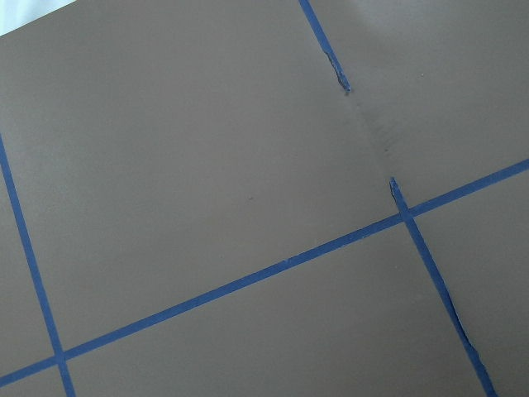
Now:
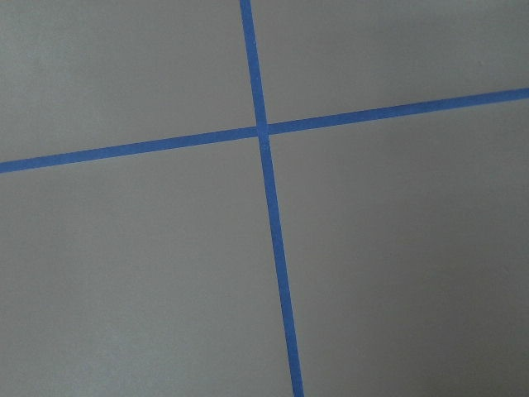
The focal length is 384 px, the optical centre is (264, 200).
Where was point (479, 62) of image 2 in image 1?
[222, 256]
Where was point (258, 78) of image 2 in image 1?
[49, 314]
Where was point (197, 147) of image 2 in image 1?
[11, 385]
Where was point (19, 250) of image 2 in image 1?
out of view
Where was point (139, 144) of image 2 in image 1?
out of view
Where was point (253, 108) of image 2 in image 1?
[49, 341]
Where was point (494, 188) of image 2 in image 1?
[262, 363]
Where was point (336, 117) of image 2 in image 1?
[116, 332]
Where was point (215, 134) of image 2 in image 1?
[23, 370]
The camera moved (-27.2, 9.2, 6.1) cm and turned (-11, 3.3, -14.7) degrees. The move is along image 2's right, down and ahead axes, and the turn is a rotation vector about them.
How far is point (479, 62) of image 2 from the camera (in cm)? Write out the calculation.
Same point in image 1: (222, 256)
Lens distortion: small
Without the rotation = (222, 256) rotated by (11, -3.3, 14.7) degrees = (197, 167)
Shift in x = 197 - 479 = -282 px
Pixels from centre = 197 - 264 = -67 px
Depth = (focal length * move right - pixels from centre * move ahead) / shift = (384 * (-27.2) - (-67) * 6.1) / (-282) = (-10444.8 - (-408.7)) / (-282) = -10036.1 / (-282) = 35.6 cm
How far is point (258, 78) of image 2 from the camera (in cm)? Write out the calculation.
Same point in image 1: (49, 314)
Lens distortion: small
Without the rotation = (49, 314) rotated by (11, -3.3, 14.7) degrees = (12, 180)
Shift in x = 12 - 258 = -246 px
Pixels from centre = 12 - 264 = -252 px
Depth = (focal length * move right - pixels from centre * move ahead) / shift = (384 * (-27.2) - (-252) * 6.1) / (-246) = (-10444.8 - (-1537.2)) / (-246) = -8907.6 / (-246) = 36.2 cm
